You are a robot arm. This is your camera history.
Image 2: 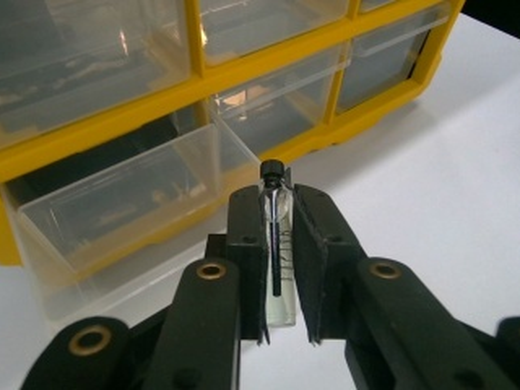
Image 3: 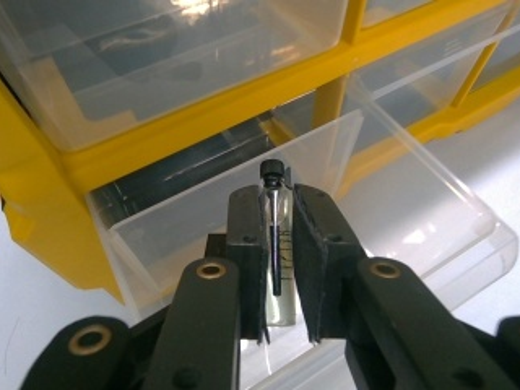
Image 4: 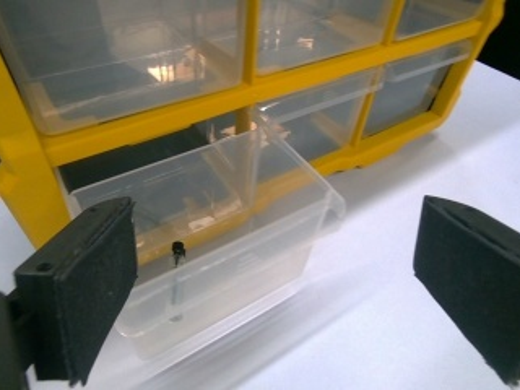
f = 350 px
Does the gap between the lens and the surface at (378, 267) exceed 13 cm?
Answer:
Yes.
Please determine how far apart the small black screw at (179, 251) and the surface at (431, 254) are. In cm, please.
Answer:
17.7
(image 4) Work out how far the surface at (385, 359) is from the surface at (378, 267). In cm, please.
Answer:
7.0
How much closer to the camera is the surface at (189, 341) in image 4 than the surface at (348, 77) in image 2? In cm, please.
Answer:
8.1
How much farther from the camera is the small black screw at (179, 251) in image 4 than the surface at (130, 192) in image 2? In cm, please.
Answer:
3.2
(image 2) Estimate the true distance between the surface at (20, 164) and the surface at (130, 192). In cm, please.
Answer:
6.0
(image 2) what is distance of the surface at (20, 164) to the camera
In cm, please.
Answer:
16.3
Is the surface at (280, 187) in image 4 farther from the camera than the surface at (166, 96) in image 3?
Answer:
Yes.
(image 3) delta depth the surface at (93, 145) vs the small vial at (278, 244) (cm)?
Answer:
2.6
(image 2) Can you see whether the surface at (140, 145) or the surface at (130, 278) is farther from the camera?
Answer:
surface at (130, 278)
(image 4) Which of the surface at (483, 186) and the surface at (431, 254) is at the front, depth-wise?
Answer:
surface at (431, 254)
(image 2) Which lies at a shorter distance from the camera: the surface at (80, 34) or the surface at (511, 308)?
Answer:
surface at (80, 34)
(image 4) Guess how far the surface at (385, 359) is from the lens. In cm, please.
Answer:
22.9
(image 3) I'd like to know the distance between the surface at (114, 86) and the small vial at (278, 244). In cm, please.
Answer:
6.9
